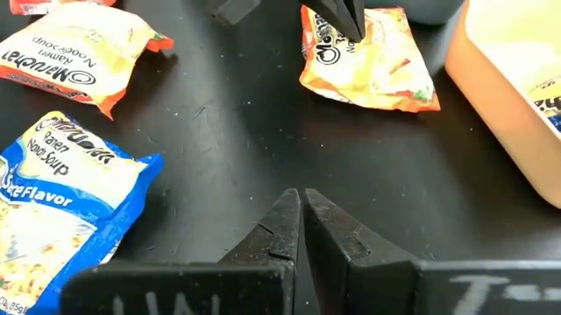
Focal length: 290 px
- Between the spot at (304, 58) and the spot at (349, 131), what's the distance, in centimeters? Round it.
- approx 10 centimeters
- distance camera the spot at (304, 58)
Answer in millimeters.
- Roughly 290 millimeters from the viewpoint.
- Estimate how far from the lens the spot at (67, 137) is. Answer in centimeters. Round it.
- Looks like 19 centimeters.
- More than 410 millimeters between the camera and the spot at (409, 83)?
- No.
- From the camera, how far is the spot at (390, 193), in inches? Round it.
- Depth: 8 inches.
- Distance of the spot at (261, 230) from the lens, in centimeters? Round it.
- The depth is 7 centimeters.
